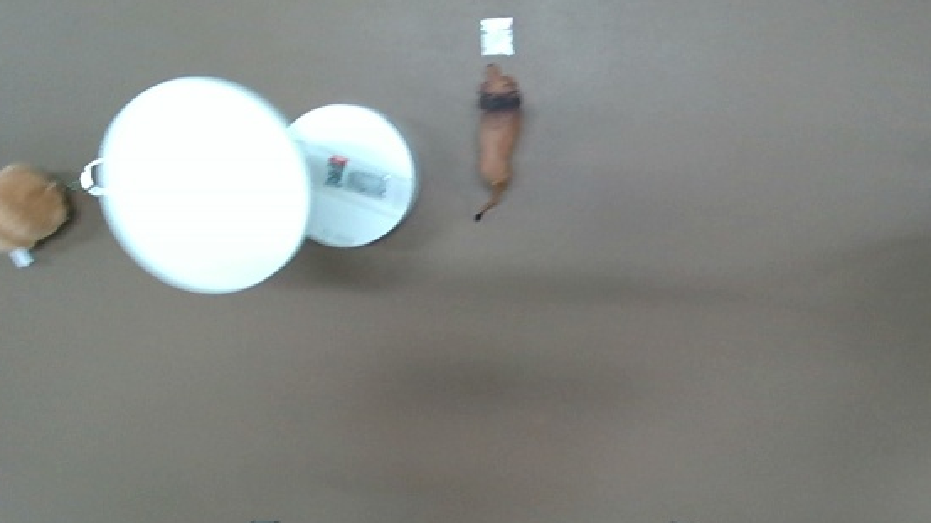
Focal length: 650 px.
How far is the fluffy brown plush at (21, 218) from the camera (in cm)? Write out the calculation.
Physical size ≈ 7.4 cm
Opposite edges: (21, 165), (21, 249)
Size in the image = 249 − 165 = 84 px
Distance = focal length × physical size / size in the image = 650 × 7.4 / 84 = 57.3 cm
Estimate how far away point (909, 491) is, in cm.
64.2
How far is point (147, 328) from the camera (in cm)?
60.6
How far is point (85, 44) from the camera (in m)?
0.547
